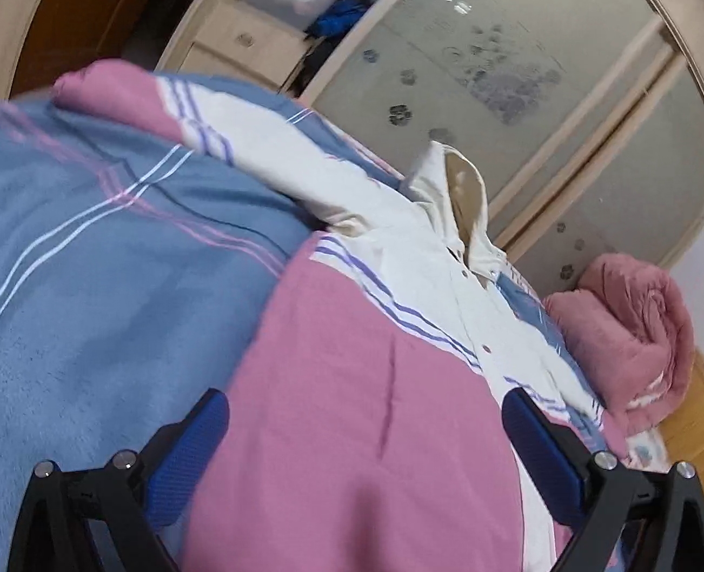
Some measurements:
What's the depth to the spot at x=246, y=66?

Its depth is about 98.7 cm.

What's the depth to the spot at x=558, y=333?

Its depth is about 97.6 cm.

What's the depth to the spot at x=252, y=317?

Its depth is about 18.9 cm.

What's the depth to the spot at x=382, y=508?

Its depth is about 13.3 cm.

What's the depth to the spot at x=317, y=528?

Its depth is about 10.5 cm.

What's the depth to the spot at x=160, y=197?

Its depth is about 20.5 cm.

